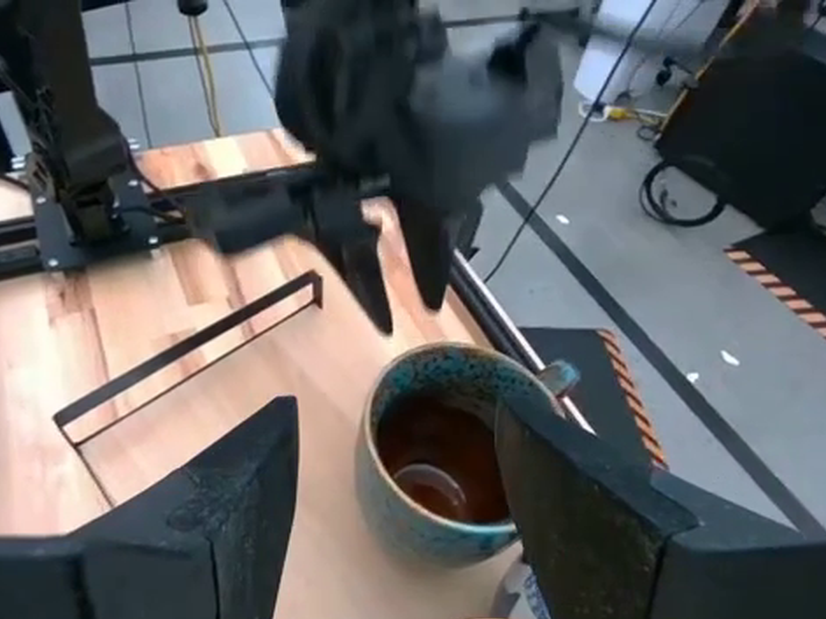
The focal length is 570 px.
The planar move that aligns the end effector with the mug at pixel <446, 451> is 46 mm right and 137 mm down.
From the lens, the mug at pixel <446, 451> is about 338 mm away.
